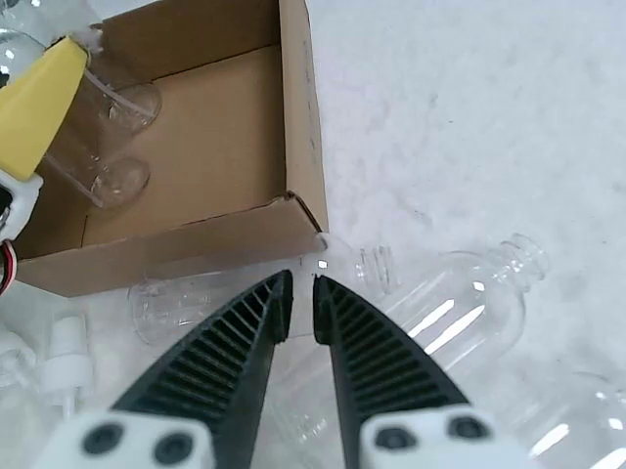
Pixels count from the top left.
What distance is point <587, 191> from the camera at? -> About 19.5 cm.
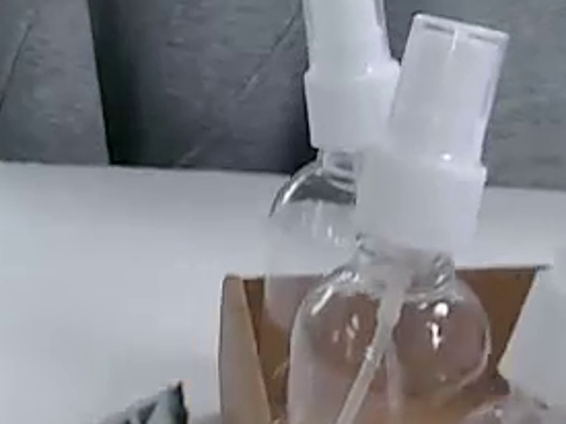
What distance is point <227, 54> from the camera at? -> About 44.1 cm.
